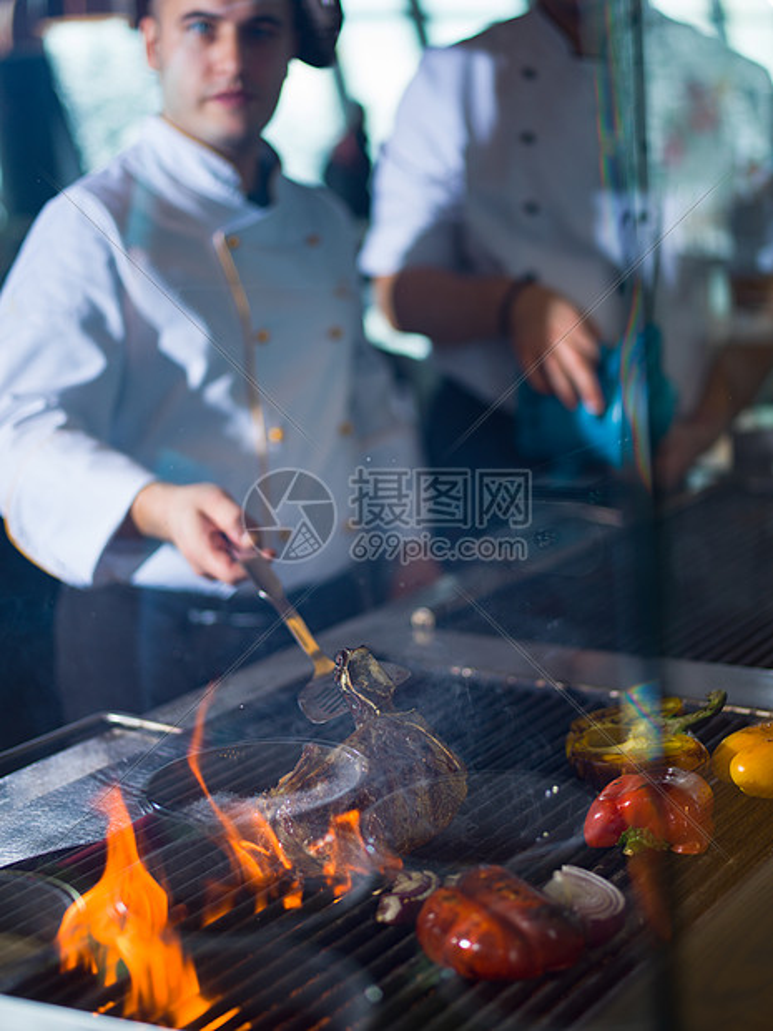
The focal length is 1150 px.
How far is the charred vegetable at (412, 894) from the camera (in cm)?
69.9
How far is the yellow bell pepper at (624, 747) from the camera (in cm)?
89.7
